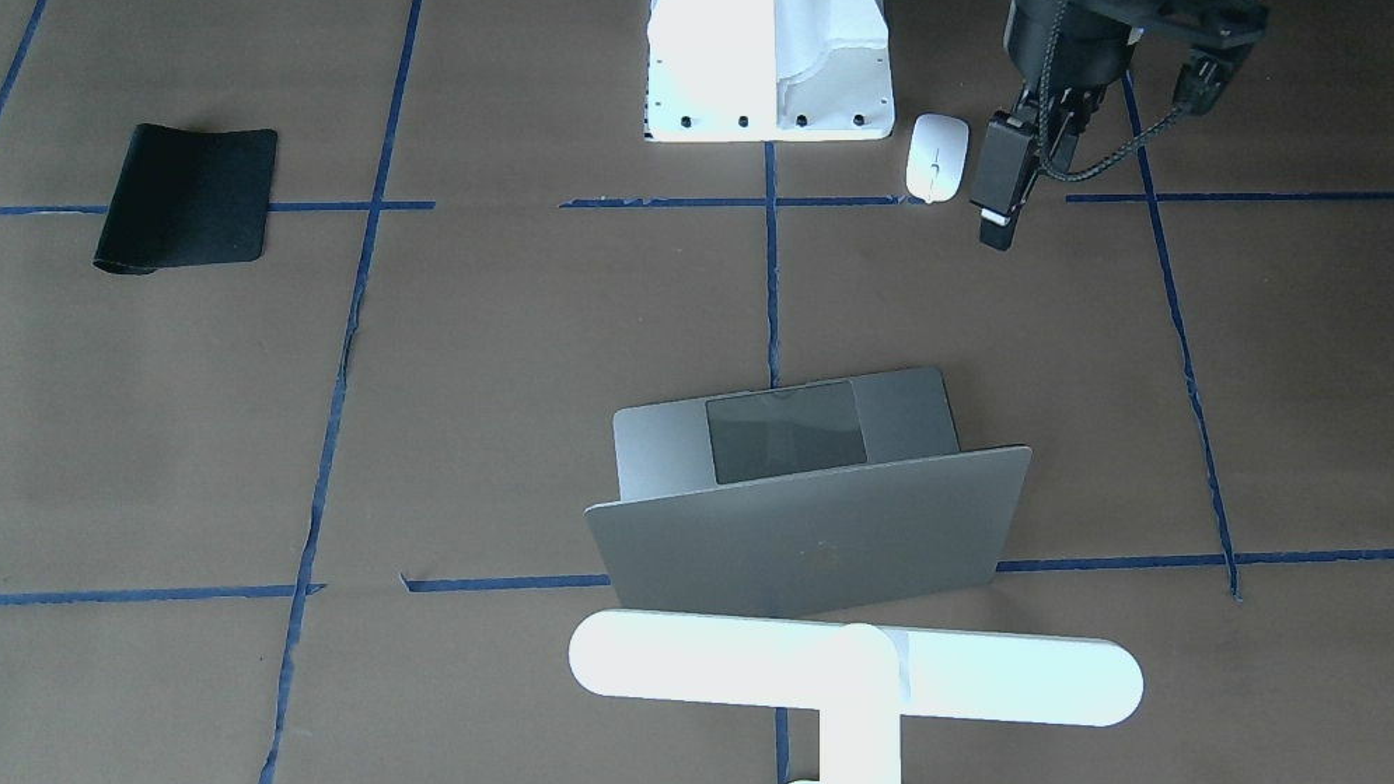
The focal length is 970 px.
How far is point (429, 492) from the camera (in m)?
0.853
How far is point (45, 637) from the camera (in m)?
0.785
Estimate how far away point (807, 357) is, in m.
0.922
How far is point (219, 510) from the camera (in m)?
0.838
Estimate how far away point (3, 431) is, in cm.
85.2
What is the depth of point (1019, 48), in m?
0.547
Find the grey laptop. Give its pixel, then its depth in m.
(841, 496), 0.664 m
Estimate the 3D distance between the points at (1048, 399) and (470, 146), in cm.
65.1
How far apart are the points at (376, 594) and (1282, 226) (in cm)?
94.7
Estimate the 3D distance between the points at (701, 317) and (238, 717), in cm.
51.4
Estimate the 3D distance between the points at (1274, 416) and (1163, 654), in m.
0.271
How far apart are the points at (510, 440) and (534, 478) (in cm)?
4.5
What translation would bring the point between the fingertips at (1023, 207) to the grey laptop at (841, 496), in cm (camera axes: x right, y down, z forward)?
-12.4, 19.6, 0.6
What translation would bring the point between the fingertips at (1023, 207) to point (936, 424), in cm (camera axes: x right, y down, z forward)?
-3.7, 14.0, 23.0
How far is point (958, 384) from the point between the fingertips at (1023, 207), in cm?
28.0
